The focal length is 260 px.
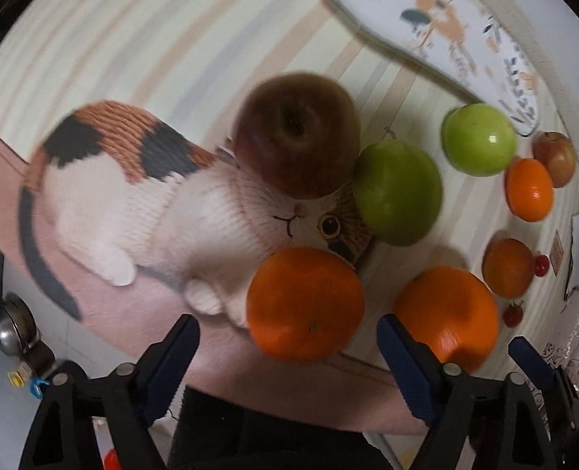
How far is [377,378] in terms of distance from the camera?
0.479 ft

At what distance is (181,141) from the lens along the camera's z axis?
0.360 ft

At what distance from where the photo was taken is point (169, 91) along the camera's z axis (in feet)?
0.344

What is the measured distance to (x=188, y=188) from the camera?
113 millimetres

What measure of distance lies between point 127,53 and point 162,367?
0.521 feet

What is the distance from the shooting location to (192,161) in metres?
0.112

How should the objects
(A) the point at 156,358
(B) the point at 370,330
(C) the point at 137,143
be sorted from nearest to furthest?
1. (A) the point at 156,358
2. (C) the point at 137,143
3. (B) the point at 370,330

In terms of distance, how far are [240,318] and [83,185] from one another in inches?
4.45

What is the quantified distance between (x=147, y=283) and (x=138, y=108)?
9.1cm

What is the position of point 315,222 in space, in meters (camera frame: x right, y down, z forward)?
(0.013, -0.006, 0.125)

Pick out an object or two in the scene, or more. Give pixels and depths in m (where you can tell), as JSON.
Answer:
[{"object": "cat mat", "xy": [97, 196], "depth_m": 0.105}, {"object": "orange", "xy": [306, 303]}]

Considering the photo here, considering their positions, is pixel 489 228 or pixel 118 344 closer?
pixel 118 344

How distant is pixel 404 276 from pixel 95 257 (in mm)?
175

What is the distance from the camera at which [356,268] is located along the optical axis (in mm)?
132

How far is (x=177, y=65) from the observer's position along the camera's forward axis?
0.338 feet

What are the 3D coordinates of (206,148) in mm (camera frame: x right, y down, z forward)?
(-39, -41, 112)

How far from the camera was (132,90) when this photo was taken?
10.1cm

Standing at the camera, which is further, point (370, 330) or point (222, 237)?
point (370, 330)
